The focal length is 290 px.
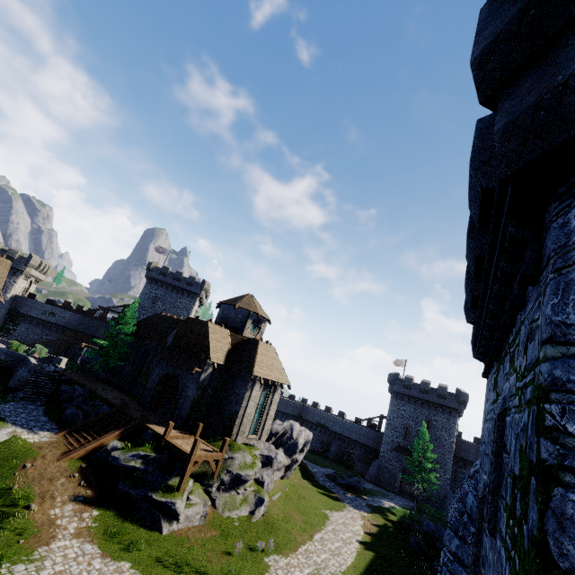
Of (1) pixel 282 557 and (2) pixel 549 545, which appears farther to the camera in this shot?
(1) pixel 282 557

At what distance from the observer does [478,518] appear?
6211 mm

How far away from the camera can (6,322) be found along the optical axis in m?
47.4

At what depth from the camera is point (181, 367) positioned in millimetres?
26125

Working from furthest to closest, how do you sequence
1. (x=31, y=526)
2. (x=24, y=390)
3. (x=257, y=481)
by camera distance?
(x=24, y=390)
(x=257, y=481)
(x=31, y=526)

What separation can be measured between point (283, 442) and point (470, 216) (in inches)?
1123

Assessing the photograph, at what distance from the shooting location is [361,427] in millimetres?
52031

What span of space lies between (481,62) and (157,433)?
24914 millimetres

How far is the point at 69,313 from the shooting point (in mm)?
50094

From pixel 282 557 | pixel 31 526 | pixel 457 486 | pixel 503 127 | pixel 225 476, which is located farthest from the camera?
pixel 457 486

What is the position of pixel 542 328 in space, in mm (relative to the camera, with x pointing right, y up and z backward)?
(2746, -441, -3100)

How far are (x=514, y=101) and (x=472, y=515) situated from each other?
33.5 ft

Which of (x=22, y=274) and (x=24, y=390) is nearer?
(x=24, y=390)

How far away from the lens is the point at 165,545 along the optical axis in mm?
15977

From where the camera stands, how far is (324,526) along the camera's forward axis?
2436 centimetres

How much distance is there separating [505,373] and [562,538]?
4.11m

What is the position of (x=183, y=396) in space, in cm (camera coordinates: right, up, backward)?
(-889, -935, -2462)

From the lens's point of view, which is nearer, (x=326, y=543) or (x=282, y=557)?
(x=282, y=557)

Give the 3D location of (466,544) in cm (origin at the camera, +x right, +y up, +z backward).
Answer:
(495, -709, -794)

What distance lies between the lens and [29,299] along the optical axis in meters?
48.5

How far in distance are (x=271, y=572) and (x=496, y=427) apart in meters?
19.0

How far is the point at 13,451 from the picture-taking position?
680 inches

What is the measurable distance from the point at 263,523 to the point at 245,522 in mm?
1659
